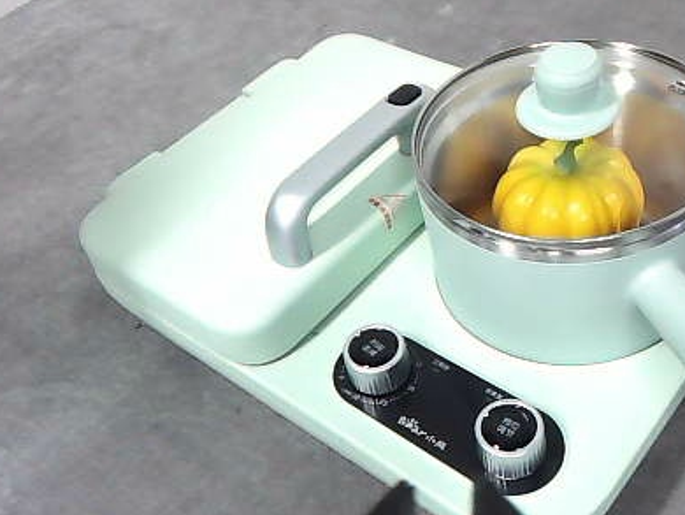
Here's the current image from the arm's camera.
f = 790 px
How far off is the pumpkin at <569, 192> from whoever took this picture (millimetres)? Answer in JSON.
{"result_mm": 413}
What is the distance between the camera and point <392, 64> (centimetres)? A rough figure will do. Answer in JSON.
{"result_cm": 56}
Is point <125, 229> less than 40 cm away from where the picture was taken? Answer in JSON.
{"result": false}
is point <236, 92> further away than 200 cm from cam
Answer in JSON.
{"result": false}
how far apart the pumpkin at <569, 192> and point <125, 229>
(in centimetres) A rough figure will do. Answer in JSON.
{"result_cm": 26}
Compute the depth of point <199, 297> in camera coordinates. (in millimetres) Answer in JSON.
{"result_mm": 442}
